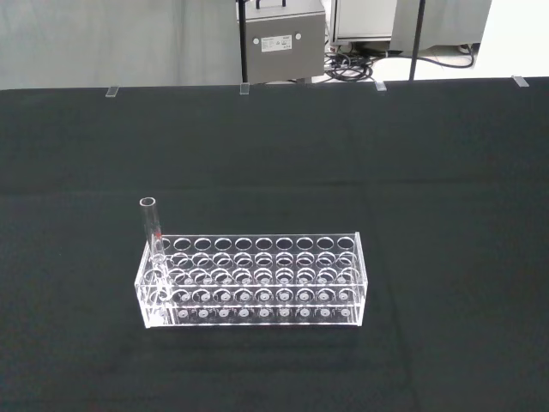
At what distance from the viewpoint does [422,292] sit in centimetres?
64.5

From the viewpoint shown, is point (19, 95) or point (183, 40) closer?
point (19, 95)

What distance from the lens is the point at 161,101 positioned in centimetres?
101.3

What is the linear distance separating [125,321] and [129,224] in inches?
6.80

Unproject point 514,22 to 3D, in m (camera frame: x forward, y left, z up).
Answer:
(1.599, -0.717, 0.558)

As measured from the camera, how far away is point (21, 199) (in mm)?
789

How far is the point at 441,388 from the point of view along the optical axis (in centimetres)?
54.8

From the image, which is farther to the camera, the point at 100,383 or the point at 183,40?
the point at 183,40

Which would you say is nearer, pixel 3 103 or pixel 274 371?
pixel 274 371

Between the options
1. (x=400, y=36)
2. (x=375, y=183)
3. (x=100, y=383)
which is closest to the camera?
(x=100, y=383)

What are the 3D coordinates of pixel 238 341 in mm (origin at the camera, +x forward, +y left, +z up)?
(591, 43, -152)

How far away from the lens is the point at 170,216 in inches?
29.72

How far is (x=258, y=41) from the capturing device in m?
2.093

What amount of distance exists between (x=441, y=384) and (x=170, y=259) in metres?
0.325

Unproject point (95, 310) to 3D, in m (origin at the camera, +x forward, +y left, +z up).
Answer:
(0.627, 0.216, -0.123)

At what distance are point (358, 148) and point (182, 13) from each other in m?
1.205

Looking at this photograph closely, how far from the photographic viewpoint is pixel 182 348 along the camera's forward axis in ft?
1.920

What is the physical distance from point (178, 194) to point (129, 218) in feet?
0.273

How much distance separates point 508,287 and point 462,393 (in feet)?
0.555

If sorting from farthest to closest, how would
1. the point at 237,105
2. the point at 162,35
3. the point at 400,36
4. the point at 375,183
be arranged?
the point at 400,36
the point at 162,35
the point at 237,105
the point at 375,183

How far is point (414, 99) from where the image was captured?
101.0 cm

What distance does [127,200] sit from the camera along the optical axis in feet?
2.576

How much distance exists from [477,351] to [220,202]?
397mm
